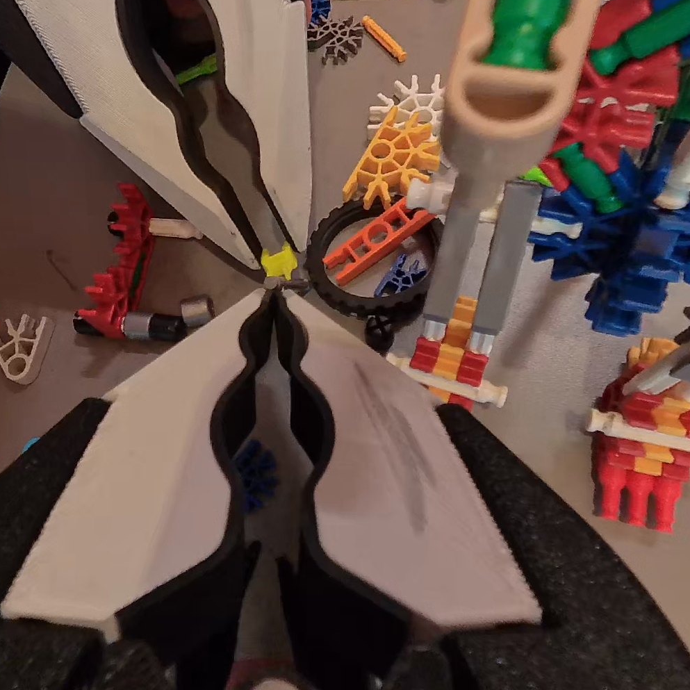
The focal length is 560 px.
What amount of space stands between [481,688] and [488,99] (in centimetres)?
5.6

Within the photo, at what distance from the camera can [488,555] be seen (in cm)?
7.3

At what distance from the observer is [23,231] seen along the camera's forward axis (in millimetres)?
201

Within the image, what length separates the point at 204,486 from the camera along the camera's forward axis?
0.255 feet

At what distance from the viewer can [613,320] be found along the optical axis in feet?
0.360

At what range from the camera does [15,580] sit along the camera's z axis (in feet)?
0.203

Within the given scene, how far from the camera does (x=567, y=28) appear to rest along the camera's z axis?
0.152ft

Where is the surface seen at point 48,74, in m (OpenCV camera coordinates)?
(-0.078, -0.070, 0.138)

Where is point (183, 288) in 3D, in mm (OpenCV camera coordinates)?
(-58, -20, 189)

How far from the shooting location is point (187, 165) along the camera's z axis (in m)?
0.149

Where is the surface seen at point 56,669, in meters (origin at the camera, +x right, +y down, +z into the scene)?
(-0.030, 0.034, 0.054)

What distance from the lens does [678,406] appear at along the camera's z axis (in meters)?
0.145

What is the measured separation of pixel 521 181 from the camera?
10.9 cm
